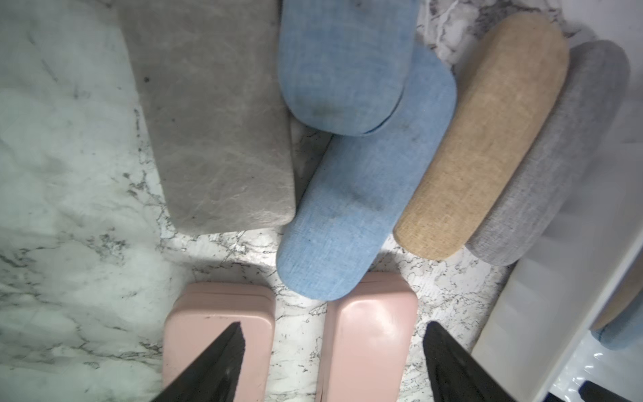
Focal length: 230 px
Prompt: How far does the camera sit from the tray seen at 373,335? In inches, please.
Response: I'd estimate 6.6in.

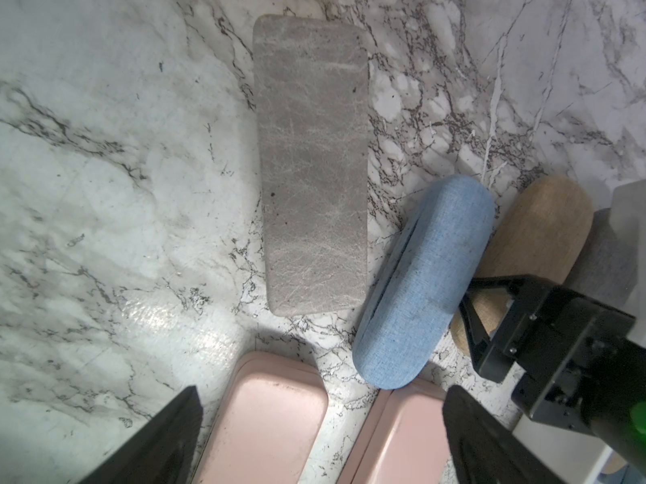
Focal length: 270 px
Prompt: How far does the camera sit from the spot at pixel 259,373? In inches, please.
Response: I'd estimate 6.8in.

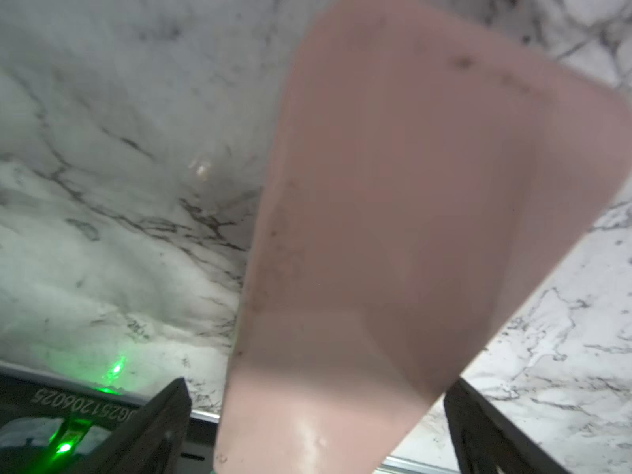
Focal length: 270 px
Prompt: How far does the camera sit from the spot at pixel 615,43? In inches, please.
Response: I'd estimate 2.5in.

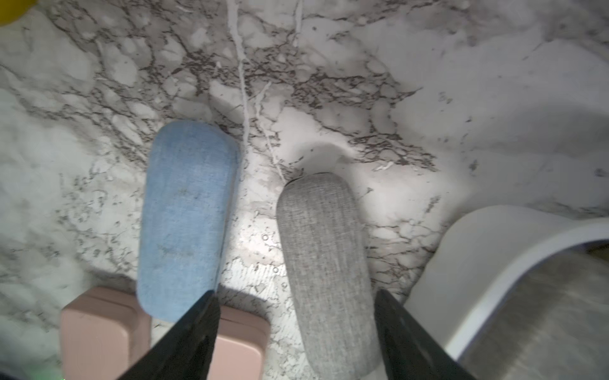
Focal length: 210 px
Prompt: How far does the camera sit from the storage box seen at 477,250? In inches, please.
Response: I'd estimate 5.1in.

